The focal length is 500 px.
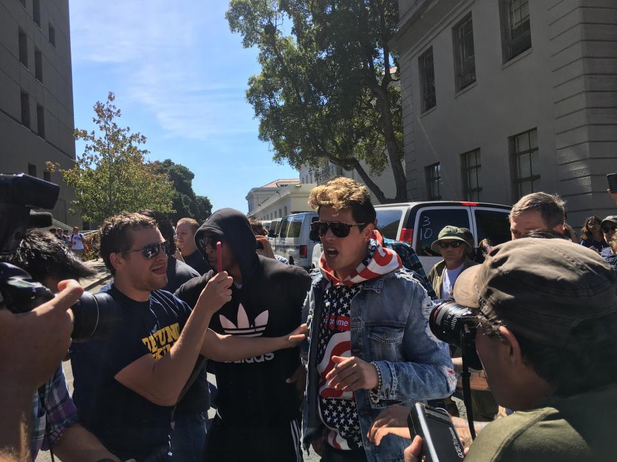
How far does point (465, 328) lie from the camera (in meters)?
1.39

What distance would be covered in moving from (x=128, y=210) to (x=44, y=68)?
1168 centimetres

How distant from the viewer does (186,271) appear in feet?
14.6

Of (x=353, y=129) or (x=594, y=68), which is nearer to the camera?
(x=594, y=68)

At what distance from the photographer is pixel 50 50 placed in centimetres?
3203

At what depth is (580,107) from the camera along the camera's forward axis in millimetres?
10938

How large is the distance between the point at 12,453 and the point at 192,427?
1948 millimetres

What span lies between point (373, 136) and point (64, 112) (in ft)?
76.4

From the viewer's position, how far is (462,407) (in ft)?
17.5

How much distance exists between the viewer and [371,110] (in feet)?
74.2

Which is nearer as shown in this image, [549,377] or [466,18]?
[549,377]

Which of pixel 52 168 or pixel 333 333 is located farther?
pixel 52 168

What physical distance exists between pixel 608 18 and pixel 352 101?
10.8m

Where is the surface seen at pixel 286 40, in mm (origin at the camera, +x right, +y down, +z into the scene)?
(-1034, -8887, 23547)

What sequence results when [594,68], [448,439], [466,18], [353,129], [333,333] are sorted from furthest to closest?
[353,129] > [466,18] > [594,68] > [333,333] > [448,439]

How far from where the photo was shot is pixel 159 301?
268 cm

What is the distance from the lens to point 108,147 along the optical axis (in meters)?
26.4

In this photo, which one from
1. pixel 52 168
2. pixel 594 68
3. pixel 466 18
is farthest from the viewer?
pixel 52 168

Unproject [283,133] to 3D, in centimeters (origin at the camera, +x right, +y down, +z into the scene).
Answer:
(-111, -442, 2275)

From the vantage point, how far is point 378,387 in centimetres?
207

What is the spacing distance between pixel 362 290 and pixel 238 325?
0.88 meters

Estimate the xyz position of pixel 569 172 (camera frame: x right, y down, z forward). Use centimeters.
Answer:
(589, -131, 1138)

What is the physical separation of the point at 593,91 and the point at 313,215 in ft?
23.4
